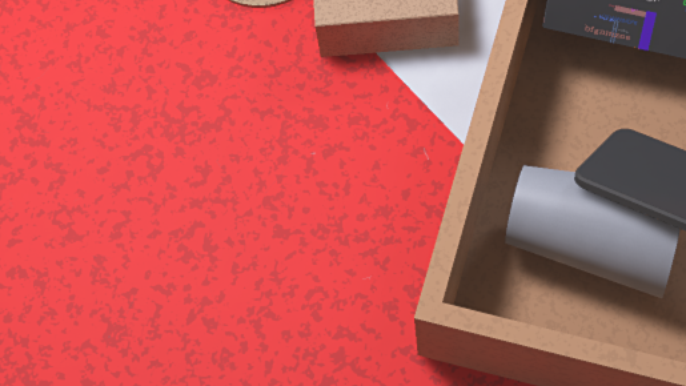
Prompt: Estimate depth: point 247,71. In centimetres, please.
Response: 115.0

Prompt: If I'm looking through this camera, how far away is the cup at 590,230? In centimetres, please.
Response: 101.1

Prompt: Between point 140,276 and the cup at 590,230, how far is it? In centimetres, please.
Response: 30.5

Prompt: How much distance separates the camera from point 534,39? In centimetres, please.
Response: 113.9

Prompt: what is distance between point 247,71 and point 585,184
In centimetres, please.
Response: 27.4

Prompt: How far from point 432,266 is point 641,159? In centimetres, please.
Response: 15.2

